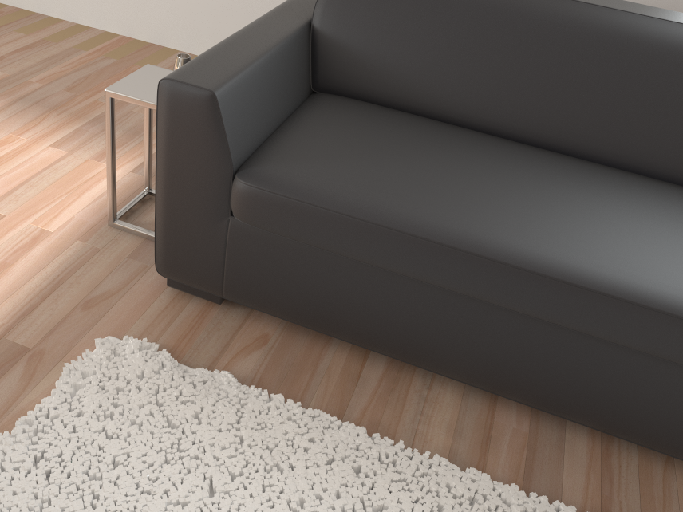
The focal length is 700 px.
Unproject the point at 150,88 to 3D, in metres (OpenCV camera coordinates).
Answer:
(-0.54, -0.47, 1.94)

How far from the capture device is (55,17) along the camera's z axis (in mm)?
3506

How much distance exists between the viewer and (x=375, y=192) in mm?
1654

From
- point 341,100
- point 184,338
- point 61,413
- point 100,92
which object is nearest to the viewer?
point 61,413

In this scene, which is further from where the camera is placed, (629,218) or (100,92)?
(100,92)

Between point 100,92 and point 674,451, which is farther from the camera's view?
point 100,92

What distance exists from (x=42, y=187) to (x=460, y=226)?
4.74ft

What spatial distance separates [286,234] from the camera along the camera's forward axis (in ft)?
5.53

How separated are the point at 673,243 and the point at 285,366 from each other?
98 centimetres

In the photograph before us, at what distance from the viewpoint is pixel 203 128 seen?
162cm

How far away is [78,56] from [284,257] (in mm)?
2007

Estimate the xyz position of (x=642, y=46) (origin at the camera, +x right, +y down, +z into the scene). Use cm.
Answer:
(82, -57, 188)

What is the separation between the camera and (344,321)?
1808 mm

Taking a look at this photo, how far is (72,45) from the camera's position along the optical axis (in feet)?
10.7

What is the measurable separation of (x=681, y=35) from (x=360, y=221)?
1054mm

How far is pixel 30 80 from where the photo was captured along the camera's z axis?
9.49 ft

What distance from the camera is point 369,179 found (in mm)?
1695

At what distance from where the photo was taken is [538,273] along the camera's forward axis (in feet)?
5.02

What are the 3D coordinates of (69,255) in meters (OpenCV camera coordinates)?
(-0.79, 0.00, 2.04)

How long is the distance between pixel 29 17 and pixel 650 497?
11.1 ft

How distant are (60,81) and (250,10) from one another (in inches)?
35.9

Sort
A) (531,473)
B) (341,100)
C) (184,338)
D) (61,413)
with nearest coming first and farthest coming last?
(61,413)
(531,473)
(184,338)
(341,100)

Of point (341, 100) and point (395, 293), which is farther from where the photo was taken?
point (341, 100)
